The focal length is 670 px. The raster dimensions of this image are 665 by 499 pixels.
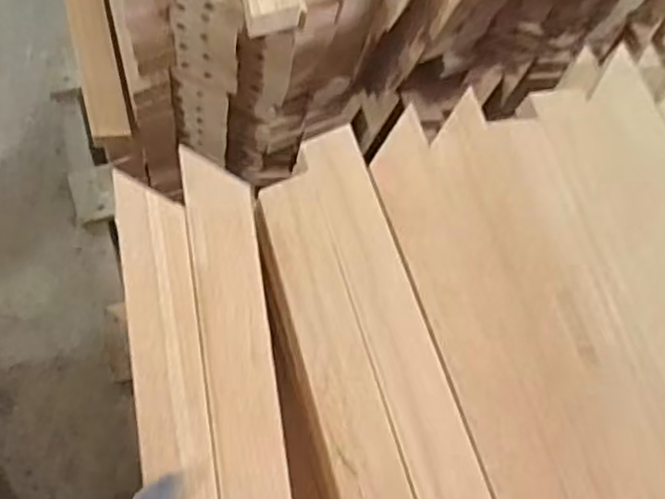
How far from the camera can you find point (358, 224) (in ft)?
1.87

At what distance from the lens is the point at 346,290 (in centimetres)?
54.8

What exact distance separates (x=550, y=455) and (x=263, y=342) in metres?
0.23

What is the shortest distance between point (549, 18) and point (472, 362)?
1.836 feet

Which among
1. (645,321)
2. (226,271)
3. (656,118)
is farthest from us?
(656,118)

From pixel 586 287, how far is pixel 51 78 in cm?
108.9

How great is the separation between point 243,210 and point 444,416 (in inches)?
8.73

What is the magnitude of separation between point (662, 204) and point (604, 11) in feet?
1.52

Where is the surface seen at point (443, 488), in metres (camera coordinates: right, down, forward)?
(0.075, 0.175, 0.515)

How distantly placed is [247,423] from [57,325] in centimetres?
84.8

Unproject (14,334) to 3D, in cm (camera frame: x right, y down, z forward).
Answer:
(-60.5, 16.3, 117.7)

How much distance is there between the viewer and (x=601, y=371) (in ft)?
1.85

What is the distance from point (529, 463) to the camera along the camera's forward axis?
53.1 cm

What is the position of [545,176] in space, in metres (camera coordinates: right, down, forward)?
(0.168, -0.060, 0.616)

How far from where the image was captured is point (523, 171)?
2.020 feet

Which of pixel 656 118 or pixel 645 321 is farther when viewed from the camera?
pixel 656 118

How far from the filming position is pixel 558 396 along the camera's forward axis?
0.55m

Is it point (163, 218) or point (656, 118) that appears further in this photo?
point (656, 118)

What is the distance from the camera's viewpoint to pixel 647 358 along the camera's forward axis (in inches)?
22.60

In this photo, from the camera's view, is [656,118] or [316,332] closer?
[316,332]

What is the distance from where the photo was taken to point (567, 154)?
0.63m

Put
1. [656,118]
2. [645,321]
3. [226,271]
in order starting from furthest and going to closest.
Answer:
1. [656,118]
2. [645,321]
3. [226,271]

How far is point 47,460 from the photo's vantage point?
1.13 metres
